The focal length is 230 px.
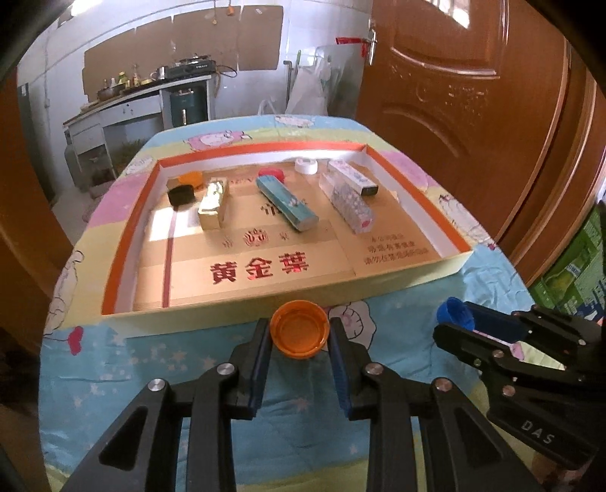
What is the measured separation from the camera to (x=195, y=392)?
0.06 meters

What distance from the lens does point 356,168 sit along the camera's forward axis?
0.30 metres

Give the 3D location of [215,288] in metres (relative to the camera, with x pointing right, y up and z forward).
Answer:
(-0.063, -0.018, 0.163)

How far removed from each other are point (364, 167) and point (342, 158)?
0.04 m

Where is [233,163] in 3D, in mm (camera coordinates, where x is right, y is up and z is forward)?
(-90, 134, 280)

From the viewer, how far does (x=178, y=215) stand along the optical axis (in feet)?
0.67

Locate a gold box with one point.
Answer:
(214, 203)

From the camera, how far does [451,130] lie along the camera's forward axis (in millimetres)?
479

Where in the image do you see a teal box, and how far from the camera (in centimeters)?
[286, 202], 21.1 centimeters

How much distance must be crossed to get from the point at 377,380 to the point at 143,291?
172mm

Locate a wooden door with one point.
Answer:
(474, 94)

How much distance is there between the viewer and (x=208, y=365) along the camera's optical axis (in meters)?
0.13

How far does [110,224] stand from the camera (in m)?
0.20

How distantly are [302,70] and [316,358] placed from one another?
1724mm

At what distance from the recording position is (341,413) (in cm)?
11.6

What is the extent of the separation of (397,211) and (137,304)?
27.4 centimetres

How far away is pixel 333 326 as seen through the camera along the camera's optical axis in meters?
0.11

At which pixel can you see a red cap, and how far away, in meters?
[271,172], 0.254 meters

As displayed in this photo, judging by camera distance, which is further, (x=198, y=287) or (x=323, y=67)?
(x=323, y=67)

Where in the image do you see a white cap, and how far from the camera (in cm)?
(306,165), 27.7 cm

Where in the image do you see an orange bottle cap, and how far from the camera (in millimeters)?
(299, 328), 115 millimeters

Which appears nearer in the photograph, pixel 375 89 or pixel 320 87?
pixel 375 89

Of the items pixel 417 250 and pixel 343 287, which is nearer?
pixel 343 287
